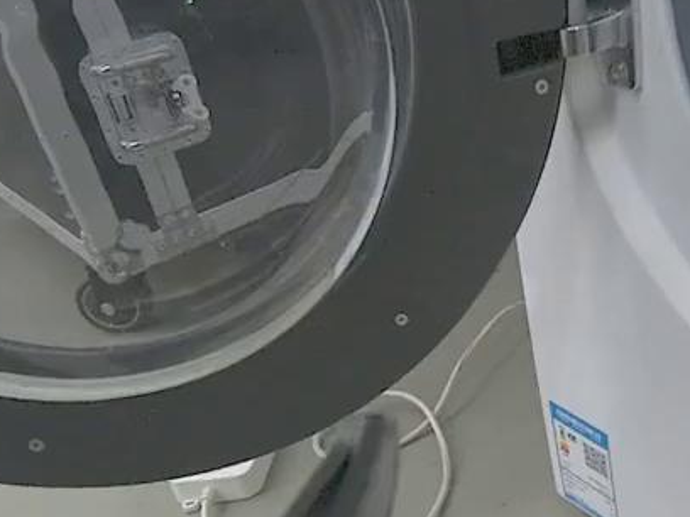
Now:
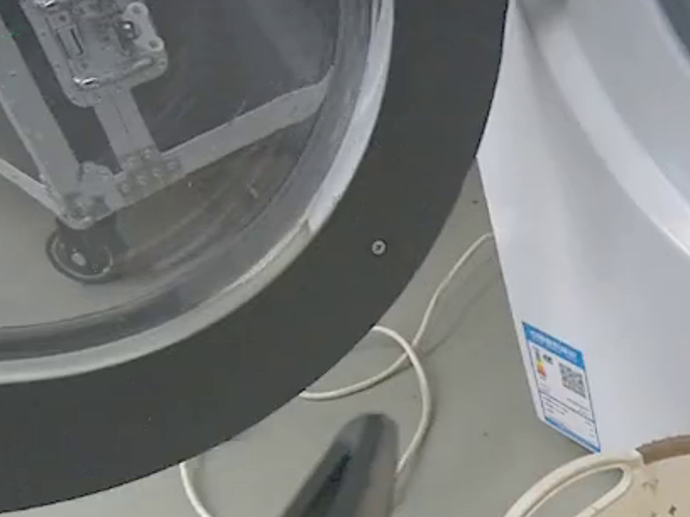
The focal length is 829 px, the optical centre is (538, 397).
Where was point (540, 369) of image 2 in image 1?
[563, 446]
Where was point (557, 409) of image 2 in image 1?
[577, 486]
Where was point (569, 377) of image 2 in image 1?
[592, 457]
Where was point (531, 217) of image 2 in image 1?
[567, 305]
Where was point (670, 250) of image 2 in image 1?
out of view
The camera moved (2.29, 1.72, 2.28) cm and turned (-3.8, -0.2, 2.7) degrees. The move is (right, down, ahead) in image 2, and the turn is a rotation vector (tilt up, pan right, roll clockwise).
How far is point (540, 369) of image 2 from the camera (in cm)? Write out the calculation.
In image 1: (563, 446)
Lens distortion: small
Corrected for the turn = (563, 446) rotated by (3.8, 0.2, -2.7) degrees = (567, 390)
Disparity in x = 567 - 540 = 27 px
Pixels from centre = 567 - 538 = 29 px
Depth = (focal length * move right - pixels from centre * move ahead) / disparity = (829 * 2.29 - 29 * 2.28) / 27 = (1898.41 - 66.12) / 27 = 1832.29 / 27 = 67.9 cm
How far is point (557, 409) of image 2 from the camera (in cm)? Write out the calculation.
In image 1: (577, 486)
Lens distortion: small
Corrected for the turn = (577, 486) rotated by (3.8, 0.2, -2.7) degrees = (583, 429)
Disparity in x = 583 - 557 = 26 px
Pixels from centre = 583 - 538 = 45 px
Depth = (focal length * move right - pixels from centre * move ahead) / disparity = (829 * 2.29 - 45 * 2.28) / 26 = (1898.41 - 102.6) / 26 = 1795.81 / 26 = 69.1 cm
